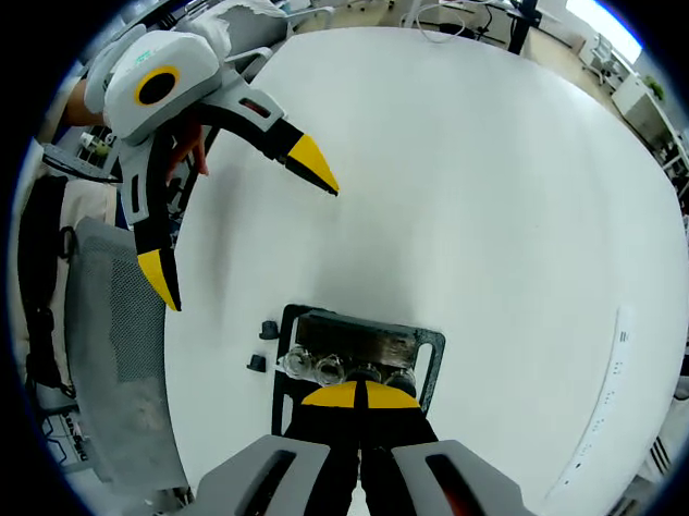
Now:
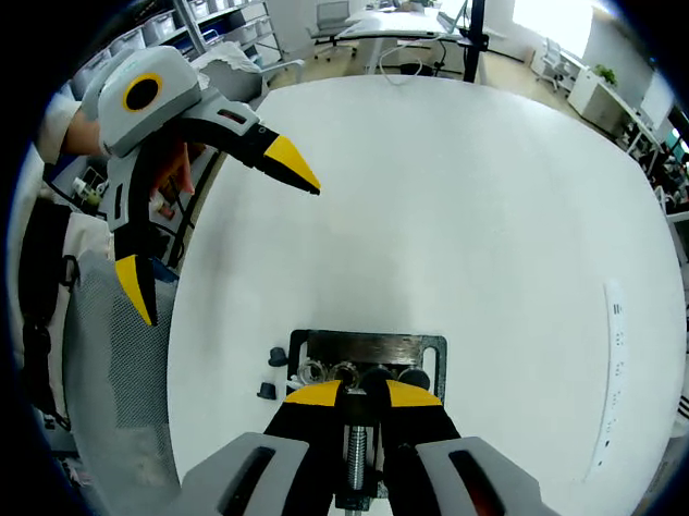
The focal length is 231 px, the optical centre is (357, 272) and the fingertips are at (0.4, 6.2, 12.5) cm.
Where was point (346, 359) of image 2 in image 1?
[335, 352]
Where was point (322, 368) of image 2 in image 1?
[309, 360]
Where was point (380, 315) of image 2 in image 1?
[383, 301]
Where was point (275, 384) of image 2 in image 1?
[266, 356]
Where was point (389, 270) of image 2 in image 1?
[399, 258]
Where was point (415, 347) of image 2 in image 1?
[409, 351]
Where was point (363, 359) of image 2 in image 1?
[352, 354]
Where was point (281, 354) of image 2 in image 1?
[273, 328]
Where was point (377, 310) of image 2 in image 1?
[380, 296]
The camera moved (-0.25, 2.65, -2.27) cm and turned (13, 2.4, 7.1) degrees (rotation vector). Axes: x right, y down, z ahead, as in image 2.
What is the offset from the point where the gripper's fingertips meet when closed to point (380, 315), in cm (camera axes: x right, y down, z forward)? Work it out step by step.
Same point in image 1: (383, 301)
Lens distortion: small
Without the rotation = (383, 301) rotated by (-13, -2.4, -7.1) degrees = (381, 353)
Parallax in y = 353 - 315 = 38 px
Pixels from centre = 353 - 272 = 81 px
Depth = (focal length × move down - pixels from centre × move ahead) / parallax = (231 × 2.65 - 81 × (-2.27)) / 38 = (612.15 - (-183.87)) / 38 = 796.02 / 38 = 20.9 cm
Right of the camera = (x - centre x) × depth / focal length = (380 - 357) × 20.9 / 231 = 2.1 cm
Down from the camera = (y - centre y) × depth / focal length = (315 - 272) × 20.9 / 231 = 3.9 cm
Offset = (right, down, depth) - fingertips = (2.1, 3.9, 20.9) - (0.4, 6.2, 12.5) = (1.7, -2.3, 8.4) cm
Between the fingers? no
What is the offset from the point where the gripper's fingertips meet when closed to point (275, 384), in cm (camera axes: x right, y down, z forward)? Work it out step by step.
Same point in image 1: (266, 356)
Lens distortion: large, but it has little effect on this depth
Without the rotation = (266, 356) rotated by (-13, -2.4, -7.1) degrees = (258, 438)
Parallax in y = 438 - 384 = 54 px
Pixels from centre = 438 - 272 = 166 px
Depth = (focal length × move down - pixels from centre × move ahead) / parallax = (231 × 2.65 - 166 × (-2.27)) / 54 = (612.15 - (-376.82)) / 54 = 988.97 / 54 = 18.3 cm
Right of the camera ≈ -7.5 cm
Down from the camera ≈ 10.1 cm
Offset = (right, down, depth) - fingertips = (-7.5, 10.1, 18.3) - (0.4, 6.2, 12.5) = (-7.9, 3.9, 5.8) cm
Between the fingers? no
